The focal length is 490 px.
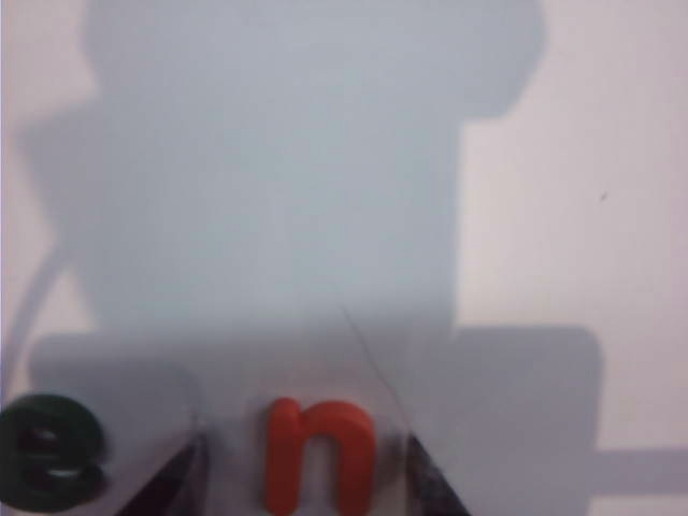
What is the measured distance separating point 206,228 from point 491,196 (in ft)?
0.18

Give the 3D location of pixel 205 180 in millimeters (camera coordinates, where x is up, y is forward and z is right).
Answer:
(14, 92, -27)

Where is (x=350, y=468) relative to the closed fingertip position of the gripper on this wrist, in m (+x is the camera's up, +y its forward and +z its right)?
(-0.006, 0.004, 0.009)

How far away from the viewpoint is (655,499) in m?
0.11

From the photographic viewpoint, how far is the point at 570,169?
0.09 metres

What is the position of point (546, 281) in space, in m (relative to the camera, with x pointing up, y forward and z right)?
(-0.005, 0.098, 0.039)

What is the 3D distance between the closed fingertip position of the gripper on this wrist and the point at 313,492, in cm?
1.5

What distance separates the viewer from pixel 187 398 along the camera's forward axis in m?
0.10

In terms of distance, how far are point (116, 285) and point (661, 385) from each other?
0.369 ft

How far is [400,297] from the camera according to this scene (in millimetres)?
97

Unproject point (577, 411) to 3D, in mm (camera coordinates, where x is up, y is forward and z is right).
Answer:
(-32, 103, 48)

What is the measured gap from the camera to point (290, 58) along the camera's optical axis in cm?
8.8

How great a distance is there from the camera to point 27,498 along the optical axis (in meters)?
0.10

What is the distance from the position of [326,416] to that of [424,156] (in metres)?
0.05

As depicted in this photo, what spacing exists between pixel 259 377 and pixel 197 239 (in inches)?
1.20

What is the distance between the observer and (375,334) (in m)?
0.10

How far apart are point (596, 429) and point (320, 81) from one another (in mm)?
91

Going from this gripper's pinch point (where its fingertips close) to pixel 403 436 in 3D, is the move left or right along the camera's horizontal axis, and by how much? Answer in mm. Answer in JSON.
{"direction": "right", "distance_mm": 20}

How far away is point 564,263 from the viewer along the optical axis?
97 mm

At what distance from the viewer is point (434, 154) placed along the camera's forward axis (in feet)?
0.30

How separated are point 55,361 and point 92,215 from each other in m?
0.03
